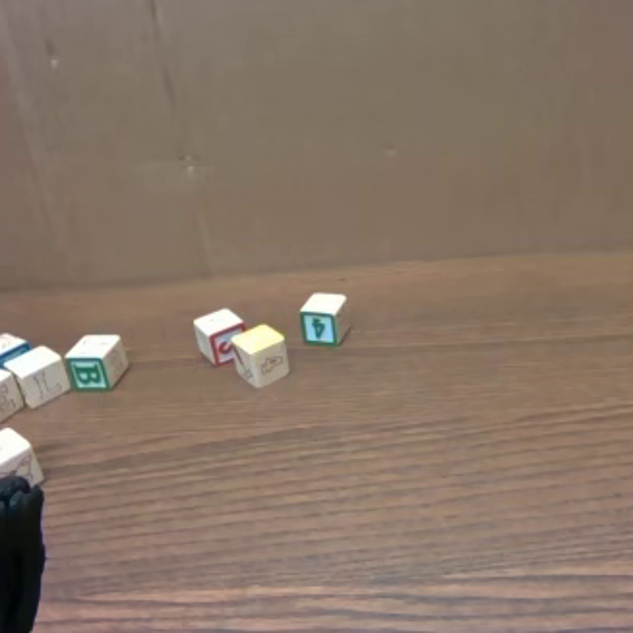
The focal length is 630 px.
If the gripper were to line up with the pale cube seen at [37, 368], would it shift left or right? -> Left
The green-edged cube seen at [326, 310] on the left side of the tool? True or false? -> True
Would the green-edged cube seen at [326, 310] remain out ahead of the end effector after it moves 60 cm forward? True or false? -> False
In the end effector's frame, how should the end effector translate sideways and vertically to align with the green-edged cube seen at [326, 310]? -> Left 4.0 cm, down 15.3 cm
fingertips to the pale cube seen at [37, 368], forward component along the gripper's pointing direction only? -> About 30.9 cm
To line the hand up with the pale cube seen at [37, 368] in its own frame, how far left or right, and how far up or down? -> Left 24.4 cm, down 17.2 cm
